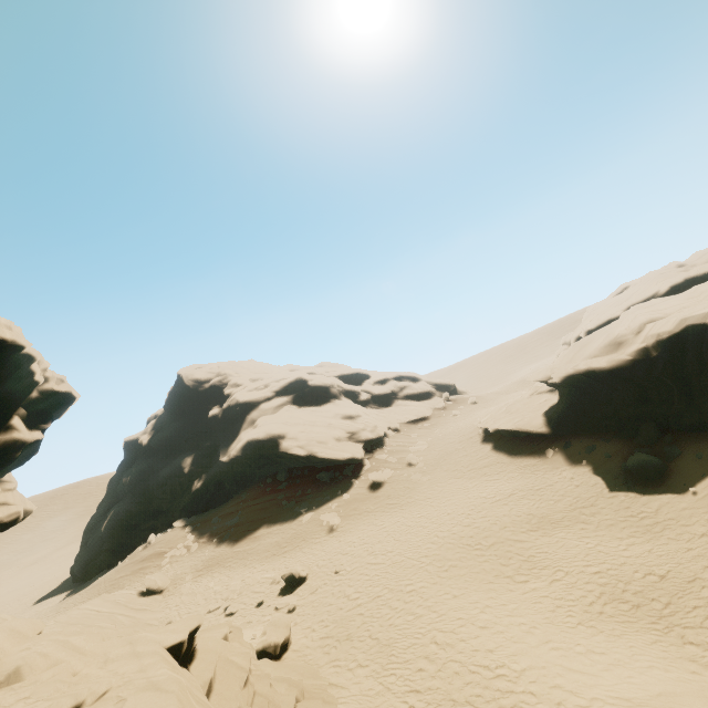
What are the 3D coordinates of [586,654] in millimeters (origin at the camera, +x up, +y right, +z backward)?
(-9141, 7087, -10773)

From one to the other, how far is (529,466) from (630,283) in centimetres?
2738

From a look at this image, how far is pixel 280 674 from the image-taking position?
12.4 m

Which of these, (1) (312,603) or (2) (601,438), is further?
(2) (601,438)

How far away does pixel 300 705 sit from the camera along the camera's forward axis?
10.7 meters

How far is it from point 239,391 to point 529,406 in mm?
35266

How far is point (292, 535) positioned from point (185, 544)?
12759 mm

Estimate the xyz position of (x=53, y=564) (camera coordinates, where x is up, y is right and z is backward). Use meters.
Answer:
(-39.44, -56.21, -66.25)

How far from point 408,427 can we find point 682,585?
30.5 m

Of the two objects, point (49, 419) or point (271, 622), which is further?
point (271, 622)

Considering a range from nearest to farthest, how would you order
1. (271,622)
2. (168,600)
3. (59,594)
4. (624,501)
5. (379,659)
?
1. (379,659)
2. (271,622)
3. (624,501)
4. (168,600)
5. (59,594)

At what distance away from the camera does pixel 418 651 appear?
12336 mm

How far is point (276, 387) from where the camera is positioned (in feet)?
150

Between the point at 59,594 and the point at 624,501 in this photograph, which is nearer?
the point at 624,501

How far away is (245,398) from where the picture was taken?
4438 centimetres

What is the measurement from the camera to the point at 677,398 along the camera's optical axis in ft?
62.7

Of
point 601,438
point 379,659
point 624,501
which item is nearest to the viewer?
point 379,659

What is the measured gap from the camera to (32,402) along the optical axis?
1220cm

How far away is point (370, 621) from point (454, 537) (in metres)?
6.59

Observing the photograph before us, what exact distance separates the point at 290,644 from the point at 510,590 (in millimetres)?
9418

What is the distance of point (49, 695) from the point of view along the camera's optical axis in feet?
23.3

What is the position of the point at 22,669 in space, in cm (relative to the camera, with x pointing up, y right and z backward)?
(-709, -744, -795)

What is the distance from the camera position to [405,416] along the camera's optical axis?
146 ft
